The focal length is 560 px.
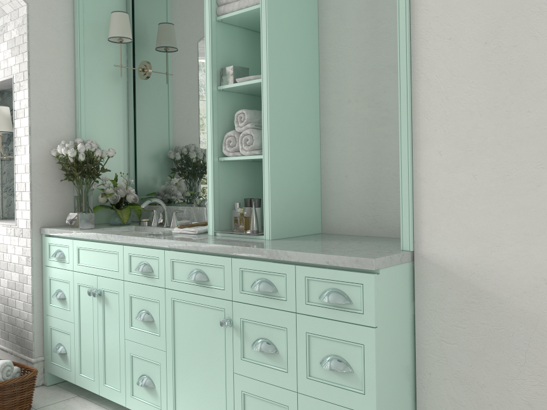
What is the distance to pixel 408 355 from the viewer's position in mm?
2425

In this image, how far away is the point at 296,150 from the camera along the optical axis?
3.11 m

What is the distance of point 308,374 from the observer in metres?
2.46

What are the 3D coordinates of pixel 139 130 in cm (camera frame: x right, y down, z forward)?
(-107, -60, 447)

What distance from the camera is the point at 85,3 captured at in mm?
4242

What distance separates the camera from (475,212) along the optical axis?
7.33ft

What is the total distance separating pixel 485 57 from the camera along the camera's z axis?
7.13ft

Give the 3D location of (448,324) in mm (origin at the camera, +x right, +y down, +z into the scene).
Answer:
(724, 492, 2338)

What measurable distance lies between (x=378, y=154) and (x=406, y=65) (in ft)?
2.29

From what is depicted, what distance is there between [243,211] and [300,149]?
454 cm

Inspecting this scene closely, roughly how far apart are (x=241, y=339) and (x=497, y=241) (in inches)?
49.9

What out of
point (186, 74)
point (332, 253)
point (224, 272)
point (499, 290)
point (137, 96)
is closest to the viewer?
point (499, 290)

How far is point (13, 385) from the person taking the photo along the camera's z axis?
3532 mm

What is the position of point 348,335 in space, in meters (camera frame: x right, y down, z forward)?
(0.31, 0.53, 2.31)

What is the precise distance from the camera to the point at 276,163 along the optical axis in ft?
9.78

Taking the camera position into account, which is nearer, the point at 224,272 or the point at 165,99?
the point at 224,272

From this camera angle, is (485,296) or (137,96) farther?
(137,96)

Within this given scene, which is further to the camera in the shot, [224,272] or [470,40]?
[224,272]

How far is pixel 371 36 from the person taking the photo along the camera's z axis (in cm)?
300

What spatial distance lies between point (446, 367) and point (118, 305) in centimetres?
198

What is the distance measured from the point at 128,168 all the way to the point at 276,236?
2019 mm

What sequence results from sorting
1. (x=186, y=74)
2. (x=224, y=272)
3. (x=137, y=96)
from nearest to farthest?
(x=224, y=272), (x=186, y=74), (x=137, y=96)

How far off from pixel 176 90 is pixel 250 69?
0.88 meters
